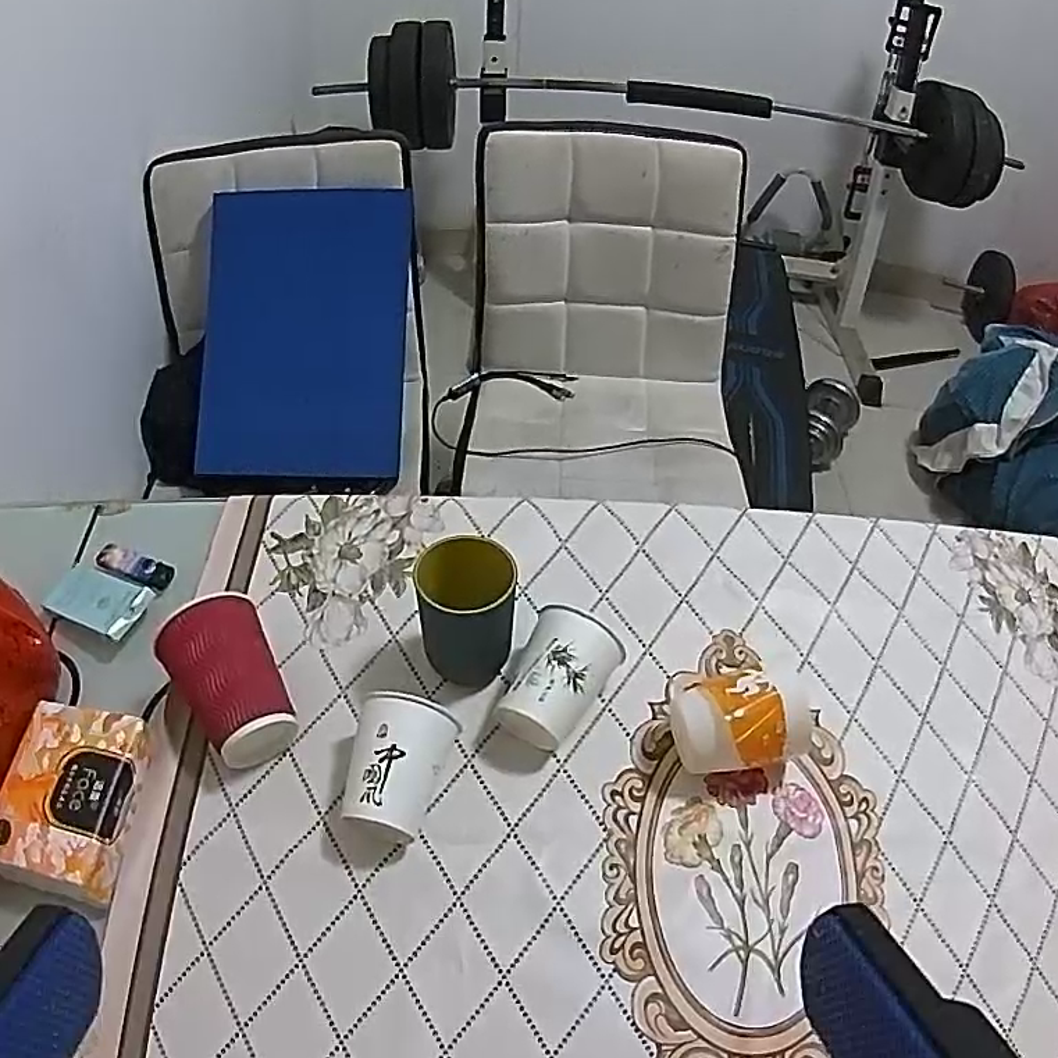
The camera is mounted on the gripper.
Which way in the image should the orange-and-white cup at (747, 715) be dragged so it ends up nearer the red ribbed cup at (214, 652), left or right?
left
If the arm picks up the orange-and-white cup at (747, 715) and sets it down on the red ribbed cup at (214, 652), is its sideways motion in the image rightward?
no
